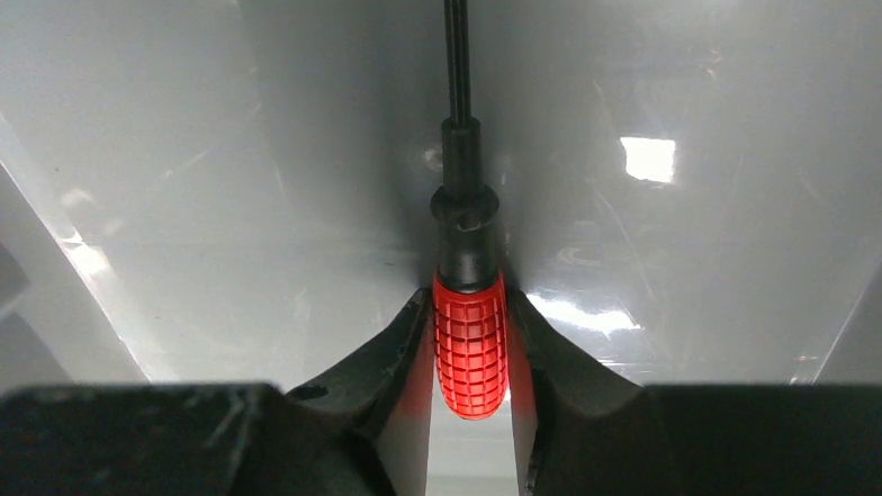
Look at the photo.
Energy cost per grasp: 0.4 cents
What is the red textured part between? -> The red textured part is between the two gripper fingers.
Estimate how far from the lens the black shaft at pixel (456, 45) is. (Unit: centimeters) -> 10.1
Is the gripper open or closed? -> The gripper is nearly closed, with its fingertips on either side of an object.
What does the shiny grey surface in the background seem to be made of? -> Smooth, glossy plastic or painted metal
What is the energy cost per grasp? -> The energy cost per grasp is 0.4 cents.
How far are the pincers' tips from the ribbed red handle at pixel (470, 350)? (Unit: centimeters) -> 1.8
